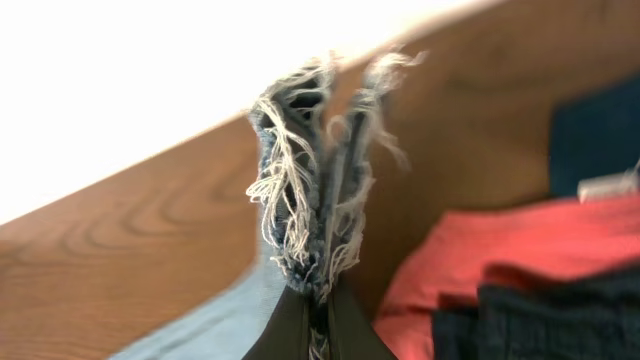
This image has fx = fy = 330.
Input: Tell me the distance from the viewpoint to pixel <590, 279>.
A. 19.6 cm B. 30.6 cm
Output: A
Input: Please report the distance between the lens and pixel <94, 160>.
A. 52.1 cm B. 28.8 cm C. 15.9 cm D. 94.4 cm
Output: A
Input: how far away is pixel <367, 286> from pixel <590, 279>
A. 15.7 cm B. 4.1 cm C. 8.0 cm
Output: A
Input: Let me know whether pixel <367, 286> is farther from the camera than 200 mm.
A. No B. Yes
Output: B
